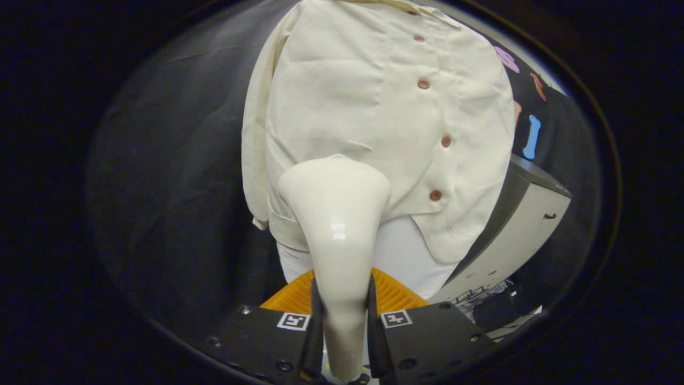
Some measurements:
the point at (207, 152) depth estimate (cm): 25.0
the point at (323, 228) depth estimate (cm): 11.2
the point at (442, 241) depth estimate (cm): 24.3
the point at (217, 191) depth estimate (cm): 29.8
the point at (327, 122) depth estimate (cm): 17.5
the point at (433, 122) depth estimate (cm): 16.5
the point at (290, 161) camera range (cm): 19.3
